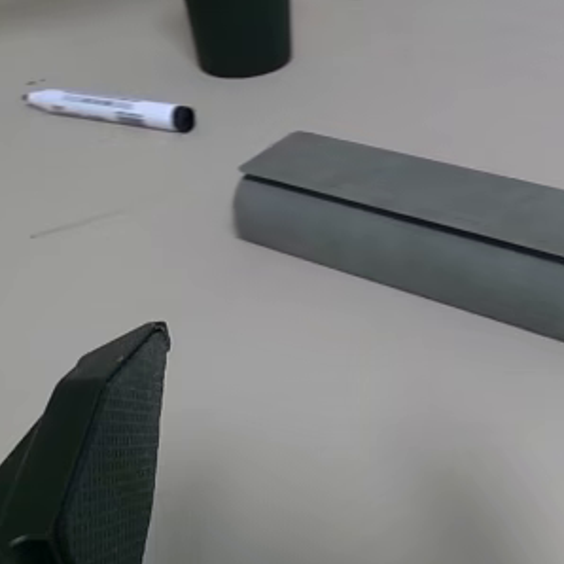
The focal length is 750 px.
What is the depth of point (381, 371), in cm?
24.3
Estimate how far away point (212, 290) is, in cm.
27.9
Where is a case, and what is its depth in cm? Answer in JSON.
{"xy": [449, 235], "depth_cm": 24.5}
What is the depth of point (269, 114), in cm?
39.8
